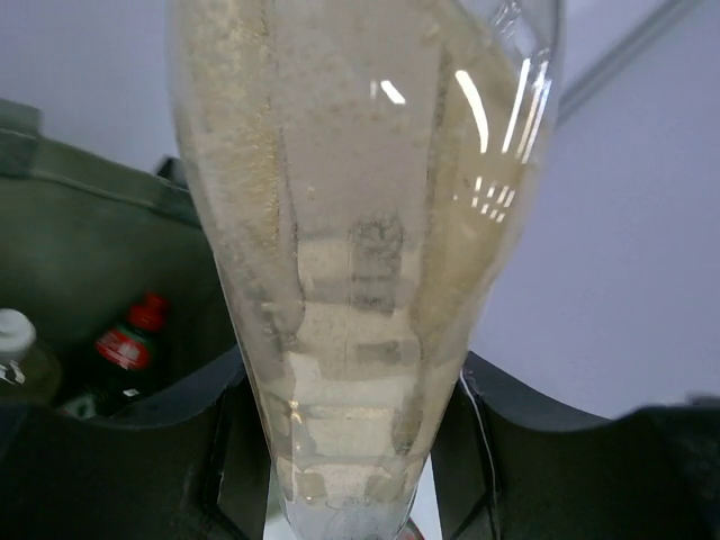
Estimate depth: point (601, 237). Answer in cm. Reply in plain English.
Point (601, 237) has a depth from the camera of 71.4 cm.
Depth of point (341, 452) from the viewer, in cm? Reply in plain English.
In camera coordinates, point (341, 452) has a depth of 8.3 cm.
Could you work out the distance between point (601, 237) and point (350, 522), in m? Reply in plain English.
From point (601, 237) to point (350, 522) it is 0.738 m.
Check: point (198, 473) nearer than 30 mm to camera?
no
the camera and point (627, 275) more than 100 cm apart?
no
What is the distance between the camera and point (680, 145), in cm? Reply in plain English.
The distance between the lens and point (680, 145) is 64.6 cm.
